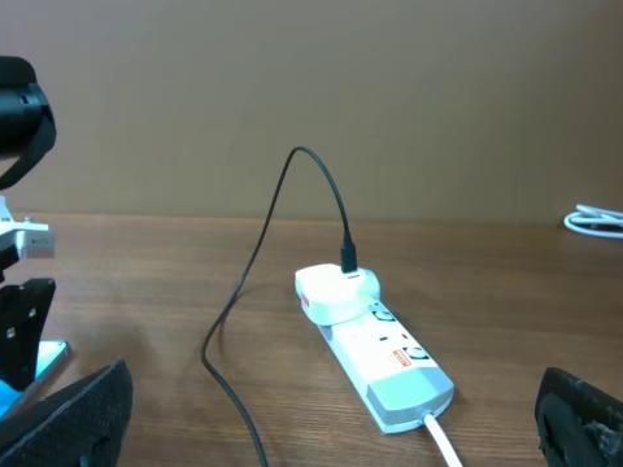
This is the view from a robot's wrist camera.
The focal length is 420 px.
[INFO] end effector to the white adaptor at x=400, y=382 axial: 16.9 centimetres
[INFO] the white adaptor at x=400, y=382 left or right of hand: right
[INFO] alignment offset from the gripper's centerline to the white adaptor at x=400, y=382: 4.8 centimetres right, then 16.2 centimetres down
